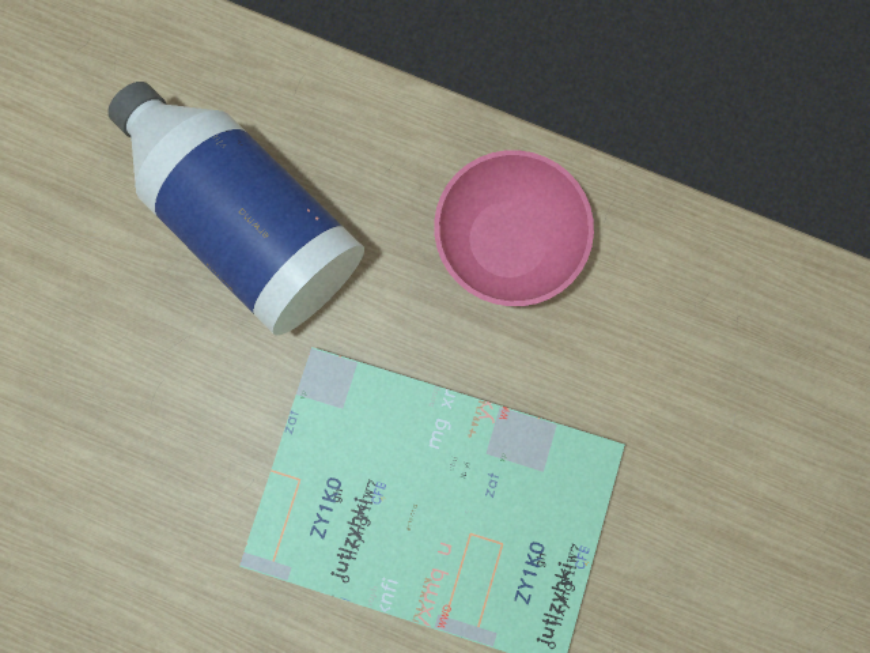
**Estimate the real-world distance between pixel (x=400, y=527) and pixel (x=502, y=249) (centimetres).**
17.4cm

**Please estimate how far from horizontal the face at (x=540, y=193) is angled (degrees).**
46 deg

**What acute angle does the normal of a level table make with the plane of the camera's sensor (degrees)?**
83 deg

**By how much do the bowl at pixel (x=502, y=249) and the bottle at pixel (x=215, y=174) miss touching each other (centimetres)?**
4.0cm

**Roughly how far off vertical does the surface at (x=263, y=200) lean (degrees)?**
69 deg

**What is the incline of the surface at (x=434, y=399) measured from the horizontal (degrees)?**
0 deg

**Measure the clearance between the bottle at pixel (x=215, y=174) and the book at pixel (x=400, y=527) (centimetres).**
1.5cm

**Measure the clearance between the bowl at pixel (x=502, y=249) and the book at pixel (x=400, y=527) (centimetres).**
5.6cm

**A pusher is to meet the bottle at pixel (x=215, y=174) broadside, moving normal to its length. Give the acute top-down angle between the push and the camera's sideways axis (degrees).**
47 deg

